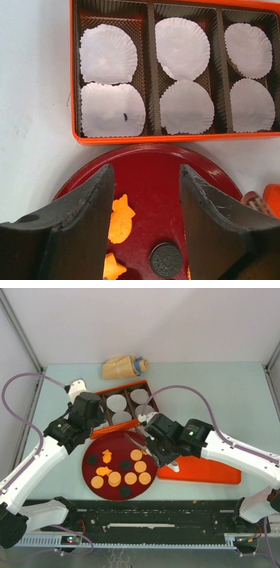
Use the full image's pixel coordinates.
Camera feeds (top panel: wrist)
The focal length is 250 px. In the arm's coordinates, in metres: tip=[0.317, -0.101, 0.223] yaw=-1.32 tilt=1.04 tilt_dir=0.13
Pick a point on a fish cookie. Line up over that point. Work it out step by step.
Fish cookie: pixel (121, 218)
Where the gripper would land: (117, 174)
Offset right in the image: about 0.005 m
Offset up in the image: about -0.060 m
Image right, in the arm's axes = (cos(yaw), sin(yaw)) = (cos(-1.32), sin(-1.32)) = (0.248, -0.969)
Image up, in the arm's axes = (-sin(yaw), cos(yaw)) = (0.969, 0.248)
Move = offset right * image right + offset up * image up = 0.005 * (0.248, -0.969) + (-0.060) * (0.969, 0.248) = (-0.057, -0.020) m
Target = tip + move = (0.317, -0.101) + (-0.057, -0.020) = (0.260, -0.121) m
Length of the move = sqrt((-0.057)^2 + (-0.020)^2) = 0.060 m
Lined up already (within 0.02 m)? 0.060 >= 0.02, so no
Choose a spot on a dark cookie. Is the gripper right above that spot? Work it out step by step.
Dark cookie: pixel (165, 259)
Where the gripper would land: (117, 174)
Offset right in the image: about 0.066 m
Offset up in the image: about -0.114 m
Image right, in the arm's axes = (cos(yaw), sin(yaw)) = (cos(-1.32), sin(-1.32)) = (0.248, -0.969)
Image up, in the arm's axes = (-sin(yaw), cos(yaw)) = (0.969, 0.248)
Move = offset right * image right + offset up * image up = 0.066 * (0.248, -0.969) + (-0.114) * (0.969, 0.248) = (-0.094, -0.092) m
Target = tip + move = (0.317, -0.101) + (-0.094, -0.092) = (0.223, -0.193) m
Length of the move = sqrt((-0.094)^2 + (-0.092)^2) = 0.132 m
Lined up (within 0.02 m)? 0.132 >= 0.02, so no
